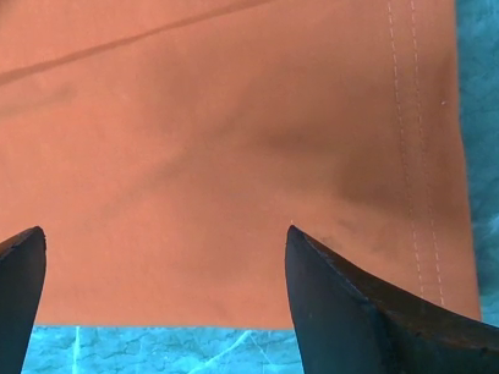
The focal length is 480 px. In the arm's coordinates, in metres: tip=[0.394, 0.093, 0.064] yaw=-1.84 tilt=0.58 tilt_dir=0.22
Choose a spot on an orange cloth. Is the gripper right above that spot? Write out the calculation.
Orange cloth: pixel (163, 76)
Where the gripper would land: (204, 183)
Offset right in the image ~ -0.017 m
Offset up in the image ~ 0.042 m
Image right, in the arm's axes = (cos(yaw), sin(yaw)) = (cos(-1.84), sin(-1.84)) = (-0.266, -0.964)
Image up, in the arm's axes = (-sin(yaw), cos(yaw)) = (0.964, -0.266)
Move = offset right * image right + offset up * image up = -0.017 * (-0.266, -0.964) + 0.042 * (0.964, -0.266) = (0.045, 0.005) m
Target = tip + move = (0.394, 0.093) + (0.045, 0.005) = (0.439, 0.098) m
Length of the move = sqrt(0.045**2 + 0.005**2) = 0.045 m
Lined up (within 0.02 m)? 0.045 >= 0.02, so no
